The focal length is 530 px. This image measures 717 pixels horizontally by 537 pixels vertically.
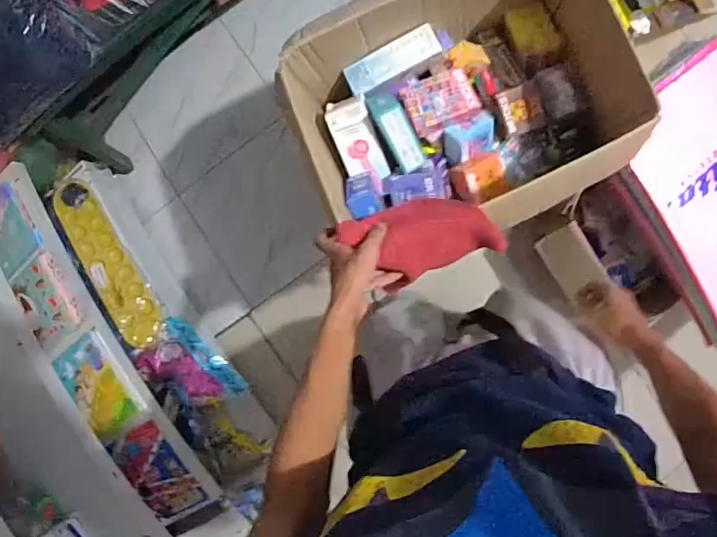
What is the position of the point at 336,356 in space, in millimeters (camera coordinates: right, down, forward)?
(-23, 92, 547)

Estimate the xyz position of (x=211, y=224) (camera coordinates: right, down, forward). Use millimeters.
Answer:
(-420, -122, 1475)

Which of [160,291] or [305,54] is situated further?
[160,291]

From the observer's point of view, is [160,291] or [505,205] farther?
[160,291]

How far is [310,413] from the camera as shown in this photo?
504 mm

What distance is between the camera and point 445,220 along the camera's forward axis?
2.191 ft

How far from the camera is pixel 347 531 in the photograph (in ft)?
1.030

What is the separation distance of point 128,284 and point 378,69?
0.830m

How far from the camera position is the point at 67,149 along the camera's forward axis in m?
1.289

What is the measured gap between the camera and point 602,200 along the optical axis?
1.159 metres

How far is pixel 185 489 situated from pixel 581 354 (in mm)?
864

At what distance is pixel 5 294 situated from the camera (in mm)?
794

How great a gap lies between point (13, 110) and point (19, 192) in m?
0.220

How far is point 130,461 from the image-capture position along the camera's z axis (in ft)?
3.396

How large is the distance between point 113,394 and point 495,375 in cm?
83.5

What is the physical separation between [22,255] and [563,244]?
120.4cm

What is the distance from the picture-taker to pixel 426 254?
670 mm

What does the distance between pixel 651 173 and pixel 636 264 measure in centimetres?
39.8

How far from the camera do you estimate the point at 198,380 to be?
1235mm

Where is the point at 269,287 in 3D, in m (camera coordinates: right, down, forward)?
(-0.246, 0.055, 1.468)
